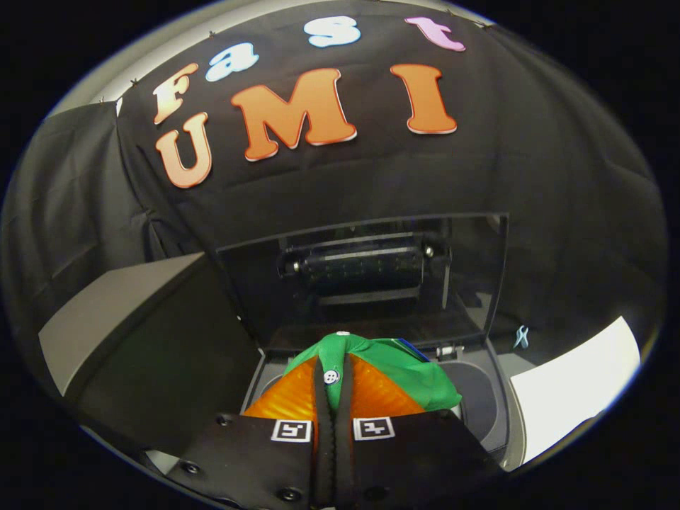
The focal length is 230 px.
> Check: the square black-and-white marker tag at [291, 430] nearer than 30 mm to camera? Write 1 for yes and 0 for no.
0
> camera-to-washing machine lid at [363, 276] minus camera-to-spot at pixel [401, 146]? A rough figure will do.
-370 mm
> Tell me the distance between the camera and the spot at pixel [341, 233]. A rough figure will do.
273 mm
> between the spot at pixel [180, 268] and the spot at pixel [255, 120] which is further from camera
the spot at pixel [255, 120]
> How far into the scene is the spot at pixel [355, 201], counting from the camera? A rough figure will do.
778 mm
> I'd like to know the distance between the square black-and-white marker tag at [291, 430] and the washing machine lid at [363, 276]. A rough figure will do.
231 mm
